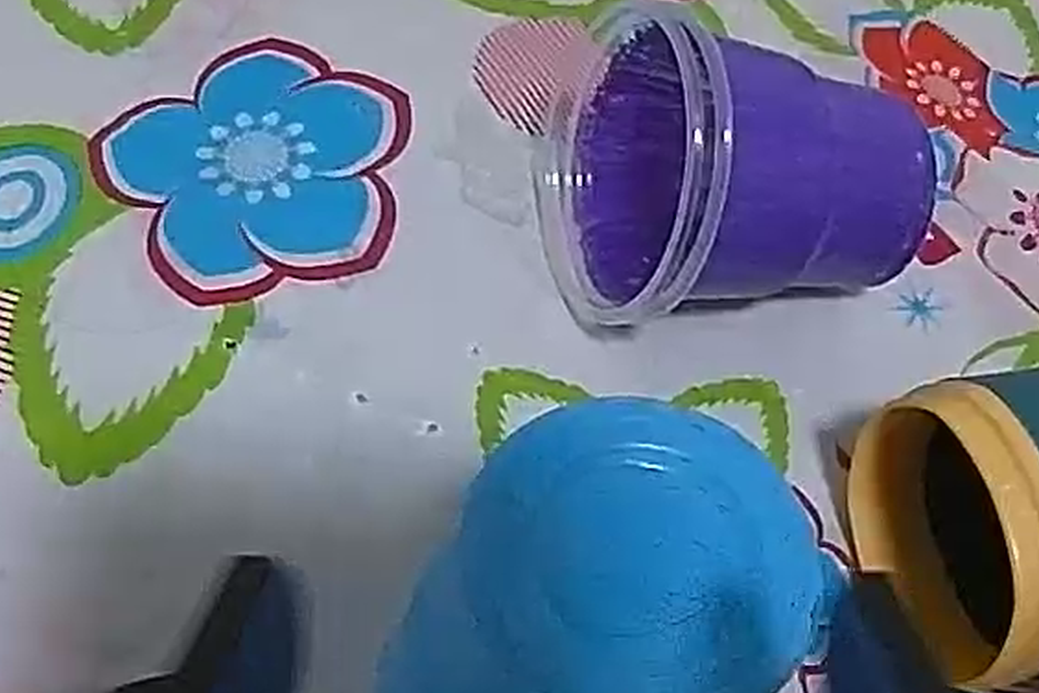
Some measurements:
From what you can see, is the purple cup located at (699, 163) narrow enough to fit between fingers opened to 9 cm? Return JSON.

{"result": true}

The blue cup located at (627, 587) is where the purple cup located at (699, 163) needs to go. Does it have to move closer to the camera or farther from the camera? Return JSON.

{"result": "closer"}

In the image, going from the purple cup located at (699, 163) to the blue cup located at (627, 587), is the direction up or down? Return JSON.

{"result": "down"}

